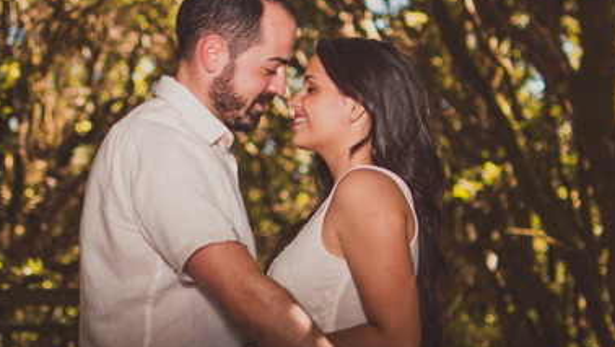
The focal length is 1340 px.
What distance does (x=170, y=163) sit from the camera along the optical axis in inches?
99.0

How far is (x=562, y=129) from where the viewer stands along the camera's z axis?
1435cm

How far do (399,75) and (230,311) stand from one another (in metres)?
0.67

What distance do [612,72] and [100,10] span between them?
22.9 ft

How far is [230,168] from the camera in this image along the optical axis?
2668 mm

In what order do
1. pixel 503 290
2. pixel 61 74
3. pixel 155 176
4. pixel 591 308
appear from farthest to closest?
pixel 61 74
pixel 503 290
pixel 591 308
pixel 155 176

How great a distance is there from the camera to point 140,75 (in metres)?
14.5

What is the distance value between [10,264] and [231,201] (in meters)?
9.07

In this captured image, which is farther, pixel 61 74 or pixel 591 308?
pixel 61 74

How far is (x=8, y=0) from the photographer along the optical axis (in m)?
12.5

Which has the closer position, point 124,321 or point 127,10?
point 124,321

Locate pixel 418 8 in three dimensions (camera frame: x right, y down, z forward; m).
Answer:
(0.96, -1.41, 11.55)

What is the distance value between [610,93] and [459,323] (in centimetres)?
876

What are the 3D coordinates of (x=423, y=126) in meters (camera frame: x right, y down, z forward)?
(0.24, -0.10, 2.76)

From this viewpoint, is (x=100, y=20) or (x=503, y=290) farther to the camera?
(x=100, y=20)

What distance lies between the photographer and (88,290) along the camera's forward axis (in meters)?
2.63

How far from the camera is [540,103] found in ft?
47.0

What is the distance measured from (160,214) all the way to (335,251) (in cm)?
36

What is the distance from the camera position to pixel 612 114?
8.31 meters

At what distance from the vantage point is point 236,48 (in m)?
2.72

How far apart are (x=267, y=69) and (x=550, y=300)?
887 cm

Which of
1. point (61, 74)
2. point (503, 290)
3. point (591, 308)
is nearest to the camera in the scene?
point (591, 308)

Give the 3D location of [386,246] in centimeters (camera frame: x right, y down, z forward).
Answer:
(15, 14, 251)
